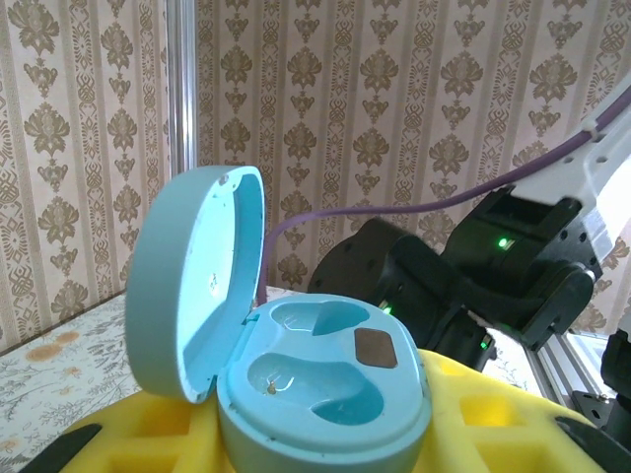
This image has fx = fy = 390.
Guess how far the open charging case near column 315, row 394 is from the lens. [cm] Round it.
Approximately 7 cm.

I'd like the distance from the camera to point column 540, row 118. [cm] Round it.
63 cm or so.

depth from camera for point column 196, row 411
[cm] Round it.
7 cm, roughly.

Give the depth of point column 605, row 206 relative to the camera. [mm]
Depth: 234 mm.

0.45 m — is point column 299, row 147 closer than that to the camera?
no

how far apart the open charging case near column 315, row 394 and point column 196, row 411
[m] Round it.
I get 0.02 m.

